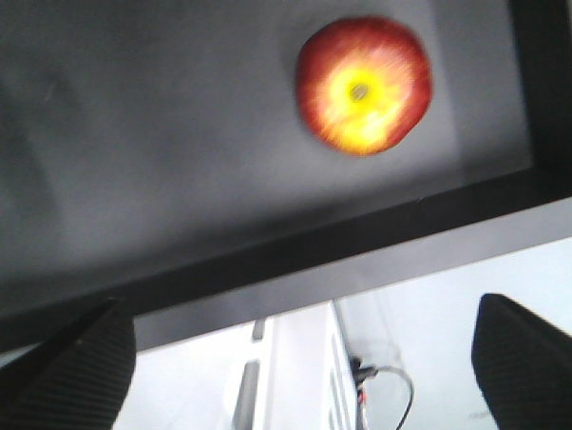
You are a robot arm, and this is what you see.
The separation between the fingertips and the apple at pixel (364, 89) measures 15.2 centimeters.
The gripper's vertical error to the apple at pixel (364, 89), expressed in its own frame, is 4.4 centimeters up.
